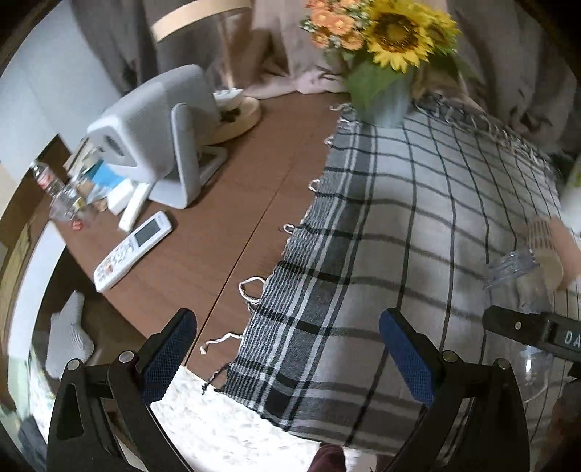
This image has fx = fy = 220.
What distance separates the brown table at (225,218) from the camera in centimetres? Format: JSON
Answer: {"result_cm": 28.8}
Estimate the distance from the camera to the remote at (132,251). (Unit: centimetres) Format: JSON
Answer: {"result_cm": 26.2}
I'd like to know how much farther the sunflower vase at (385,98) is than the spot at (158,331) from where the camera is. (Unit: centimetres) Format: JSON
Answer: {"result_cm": 6.9}
